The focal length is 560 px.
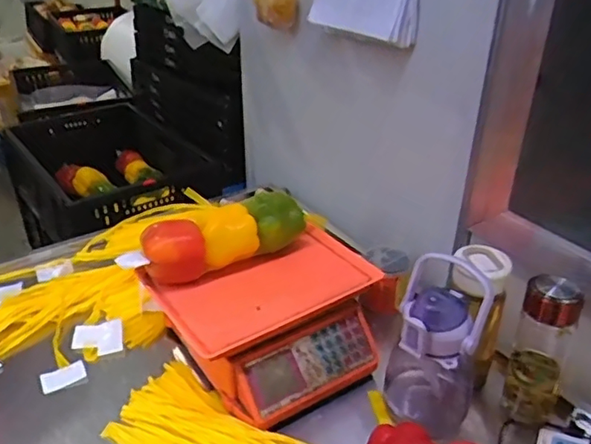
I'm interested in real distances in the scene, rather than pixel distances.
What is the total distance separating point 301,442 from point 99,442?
266mm

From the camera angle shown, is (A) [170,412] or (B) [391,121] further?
(B) [391,121]

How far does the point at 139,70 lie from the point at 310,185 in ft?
2.924

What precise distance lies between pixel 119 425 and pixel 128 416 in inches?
0.72

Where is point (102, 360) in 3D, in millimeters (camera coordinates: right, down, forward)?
(-302, 216, 877)

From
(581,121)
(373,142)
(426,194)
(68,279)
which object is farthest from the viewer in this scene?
(426,194)

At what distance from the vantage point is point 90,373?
848 mm

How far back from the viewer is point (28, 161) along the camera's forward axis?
160.9 centimetres

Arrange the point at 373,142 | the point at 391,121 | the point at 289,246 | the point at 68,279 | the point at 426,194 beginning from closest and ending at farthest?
the point at 289,246
the point at 68,279
the point at 391,121
the point at 373,142
the point at 426,194

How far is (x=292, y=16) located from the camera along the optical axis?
1.234m

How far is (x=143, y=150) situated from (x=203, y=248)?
4.817 feet

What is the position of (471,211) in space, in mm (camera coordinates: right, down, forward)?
(416, -24, 1324)

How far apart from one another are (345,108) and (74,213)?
712mm

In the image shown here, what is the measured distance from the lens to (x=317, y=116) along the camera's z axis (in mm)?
1311

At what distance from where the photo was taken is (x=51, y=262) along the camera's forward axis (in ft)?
3.589

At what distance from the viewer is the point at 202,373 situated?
0.840 meters

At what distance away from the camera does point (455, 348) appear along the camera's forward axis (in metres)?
0.672

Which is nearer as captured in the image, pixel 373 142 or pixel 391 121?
pixel 391 121

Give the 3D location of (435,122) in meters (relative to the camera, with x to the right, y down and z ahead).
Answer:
(0.276, -0.195, 1.101)

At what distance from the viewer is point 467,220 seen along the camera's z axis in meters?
1.359

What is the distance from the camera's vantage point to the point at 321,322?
31.64 inches

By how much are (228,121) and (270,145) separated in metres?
0.165

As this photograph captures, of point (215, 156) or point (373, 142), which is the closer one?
point (373, 142)
